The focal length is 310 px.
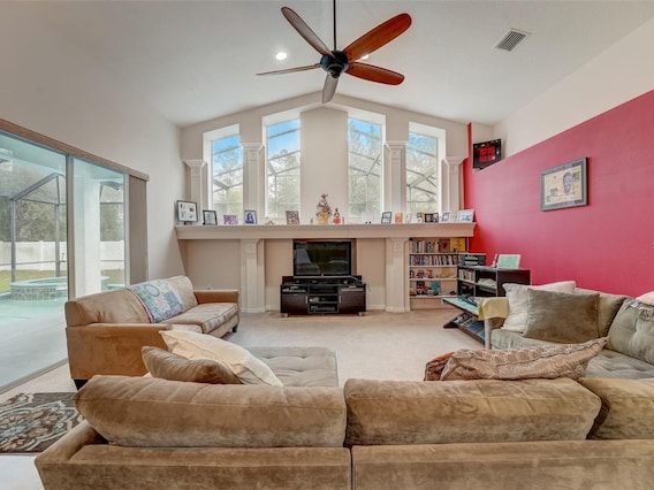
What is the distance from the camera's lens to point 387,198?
5630 mm

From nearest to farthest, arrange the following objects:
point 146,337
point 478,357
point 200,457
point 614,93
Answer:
point 200,457 < point 478,357 < point 146,337 < point 614,93

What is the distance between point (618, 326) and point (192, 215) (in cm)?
564

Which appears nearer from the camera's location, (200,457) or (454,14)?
(200,457)

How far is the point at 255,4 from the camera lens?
3101 millimetres

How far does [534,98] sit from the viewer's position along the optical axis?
14.0ft

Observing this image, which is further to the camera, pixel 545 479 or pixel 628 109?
pixel 628 109

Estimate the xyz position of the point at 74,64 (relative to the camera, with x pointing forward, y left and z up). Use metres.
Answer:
(3.16, 2.56, 1.82)

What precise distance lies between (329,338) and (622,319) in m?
2.76

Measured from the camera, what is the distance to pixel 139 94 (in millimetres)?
4199

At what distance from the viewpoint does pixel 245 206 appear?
18.2 ft

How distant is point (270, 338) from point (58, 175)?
2.86 m

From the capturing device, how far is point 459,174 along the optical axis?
5710 mm

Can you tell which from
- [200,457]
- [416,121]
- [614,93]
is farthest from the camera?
[416,121]

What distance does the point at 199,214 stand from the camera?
5677 millimetres

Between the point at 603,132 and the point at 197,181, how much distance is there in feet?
18.5

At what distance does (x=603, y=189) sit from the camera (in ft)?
9.93

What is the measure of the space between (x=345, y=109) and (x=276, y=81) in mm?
1453

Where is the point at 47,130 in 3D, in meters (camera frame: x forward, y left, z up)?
(2.88, 2.58, 1.06)

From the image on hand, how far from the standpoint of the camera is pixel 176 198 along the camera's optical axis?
536 cm

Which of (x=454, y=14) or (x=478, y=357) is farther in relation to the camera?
(x=454, y=14)

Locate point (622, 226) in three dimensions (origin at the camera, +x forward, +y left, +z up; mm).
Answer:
(2855, -2660, 172)

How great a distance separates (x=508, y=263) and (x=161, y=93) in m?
5.15
